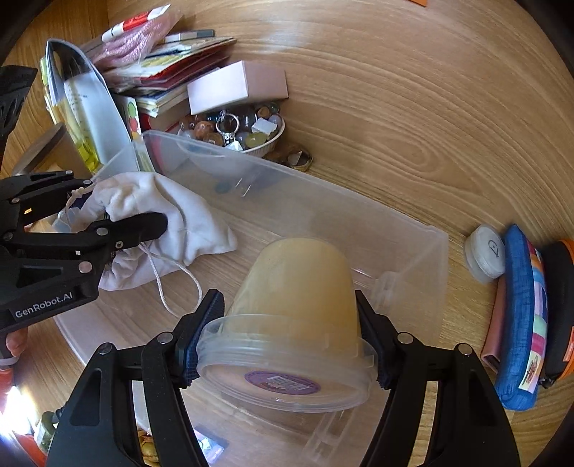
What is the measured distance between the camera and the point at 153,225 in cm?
11.8

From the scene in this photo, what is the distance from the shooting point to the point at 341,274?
9.1 centimetres

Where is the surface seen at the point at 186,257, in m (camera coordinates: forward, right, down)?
(0.147, -0.069, 0.013)

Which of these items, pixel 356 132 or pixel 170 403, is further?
pixel 356 132

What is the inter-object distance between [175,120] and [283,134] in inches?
4.84

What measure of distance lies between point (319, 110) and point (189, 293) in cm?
21.1

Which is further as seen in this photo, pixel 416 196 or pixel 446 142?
pixel 416 196

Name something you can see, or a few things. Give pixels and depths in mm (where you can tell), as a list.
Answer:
- bin (412,252): 130 mm
- white disc (483,255)

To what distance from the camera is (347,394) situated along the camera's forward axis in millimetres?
64

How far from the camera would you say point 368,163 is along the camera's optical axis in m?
0.22

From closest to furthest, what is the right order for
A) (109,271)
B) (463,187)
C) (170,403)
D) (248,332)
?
1. (170,403)
2. (248,332)
3. (109,271)
4. (463,187)

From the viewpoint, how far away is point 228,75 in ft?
0.45

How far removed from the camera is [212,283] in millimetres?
166

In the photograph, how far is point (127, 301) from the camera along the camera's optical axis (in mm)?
150

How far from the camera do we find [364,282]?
172mm

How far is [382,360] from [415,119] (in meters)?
0.20

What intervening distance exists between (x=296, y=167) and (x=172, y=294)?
0.18 meters

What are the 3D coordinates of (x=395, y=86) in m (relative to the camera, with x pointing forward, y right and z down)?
(0.144, 0.100, -0.136)
